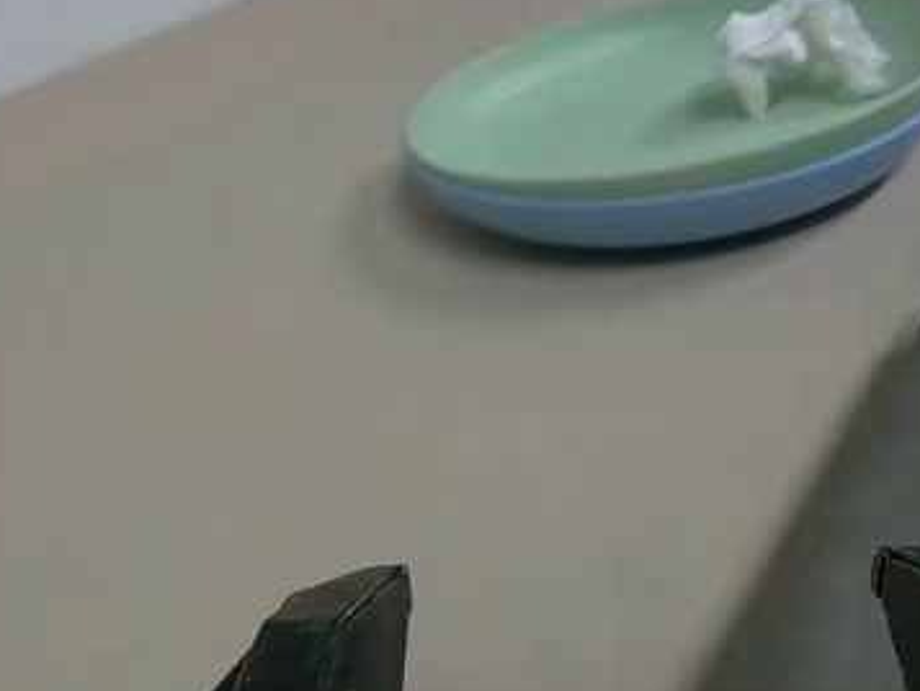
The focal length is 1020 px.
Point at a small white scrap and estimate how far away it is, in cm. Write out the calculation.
Pixel: (813, 34)
Endpoints: (724, 64), (868, 35)
Apparent size = sqrt((868 - 724)**2 + (64 - 35)**2) = 147 px
True size ~ 4.9 cm
Distance from the camera = focal length * true size / apparent size = 1020 * 4.9 / 147 = 34.0 cm
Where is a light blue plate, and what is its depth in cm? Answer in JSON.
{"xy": [704, 215], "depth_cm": 28.7}
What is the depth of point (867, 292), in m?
0.26
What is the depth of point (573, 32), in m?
0.43
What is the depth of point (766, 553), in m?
0.20
